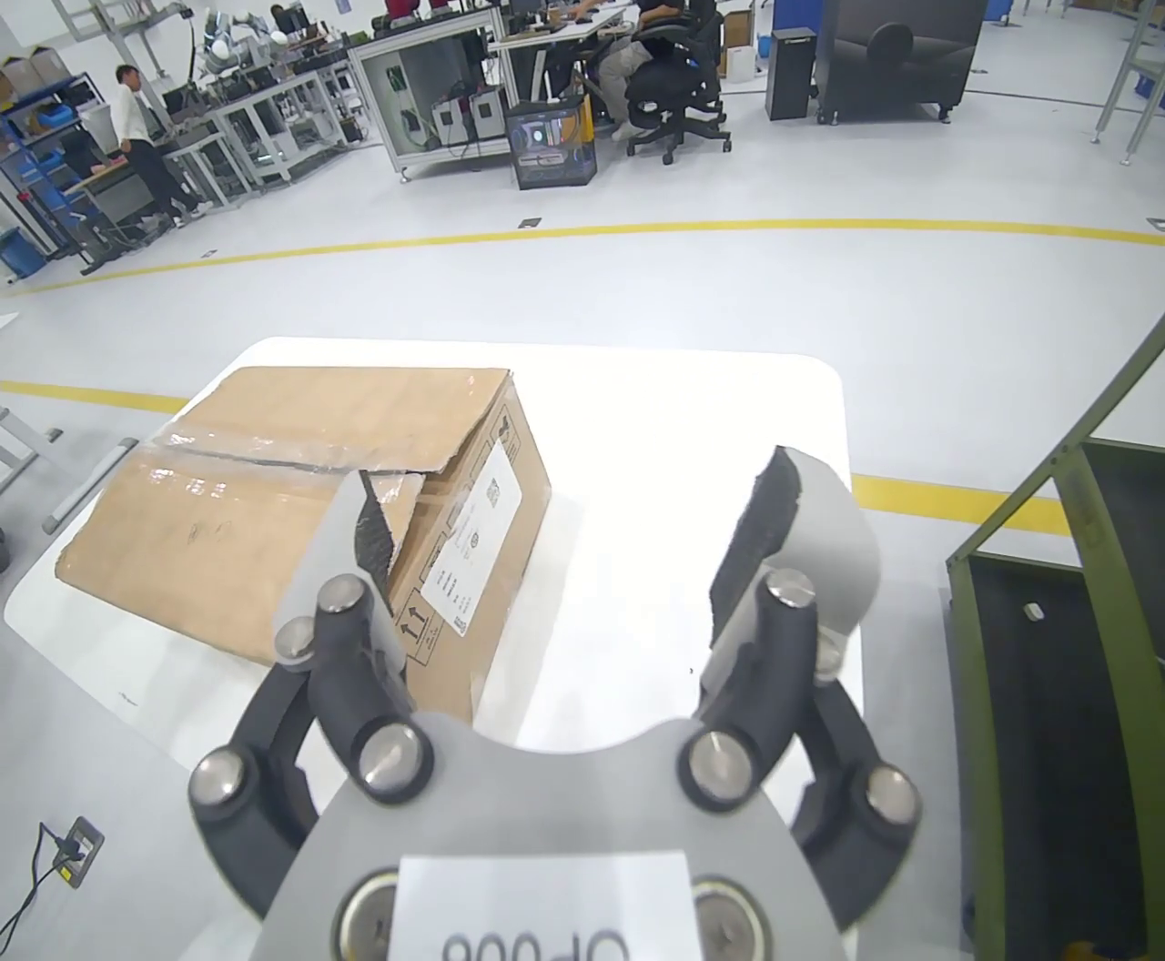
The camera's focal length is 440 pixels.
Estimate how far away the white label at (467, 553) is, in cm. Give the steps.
True size ≈ 12.7 cm
Opposite edges: (441, 616), (507, 457)
Apparent size = √((507 - 441)² + (616 - 457)²) = 172 px
Depth = focal length × true size / apparent size = 440 × 12.7 / 172 = 32.5 cm
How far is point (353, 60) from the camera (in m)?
2.918
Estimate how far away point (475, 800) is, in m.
0.052
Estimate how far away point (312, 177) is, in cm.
428.3
